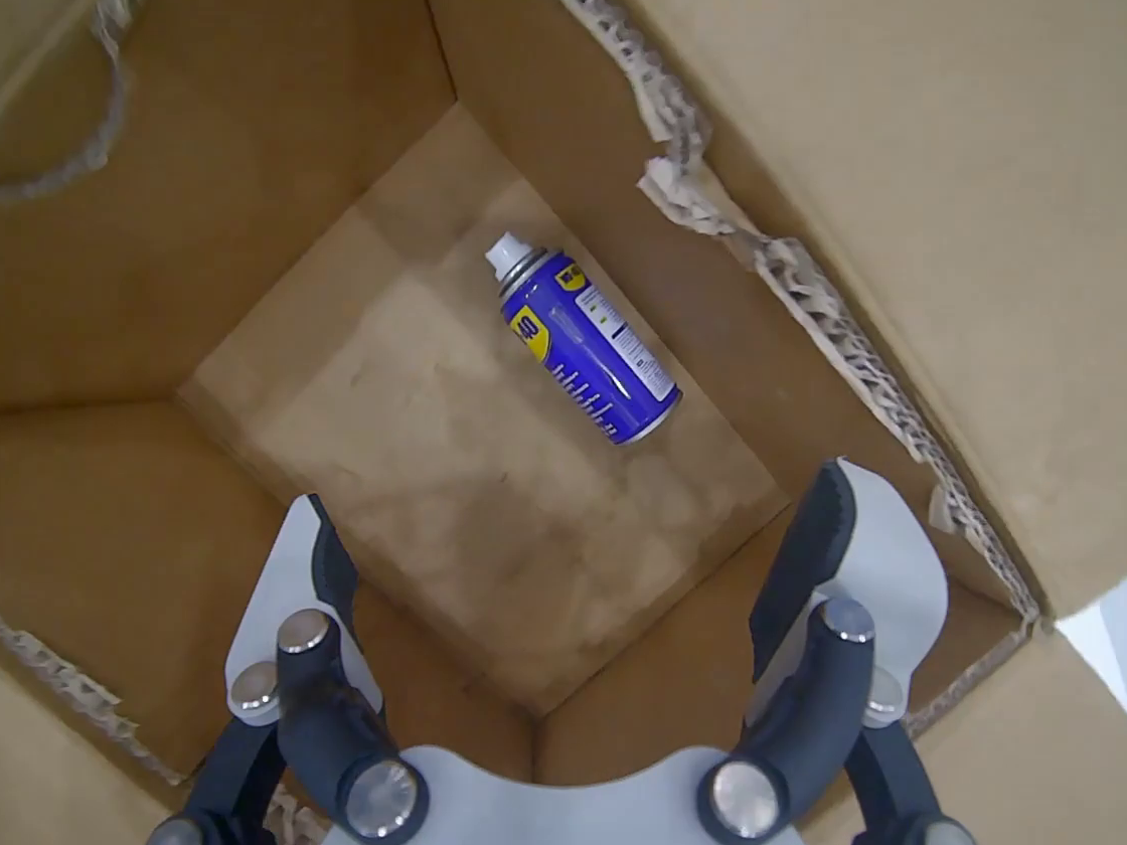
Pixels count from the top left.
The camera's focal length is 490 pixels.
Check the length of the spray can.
From one end to the other, the spray can is roughly 0.118 m.

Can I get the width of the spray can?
The spray can measures 0.045 m across.

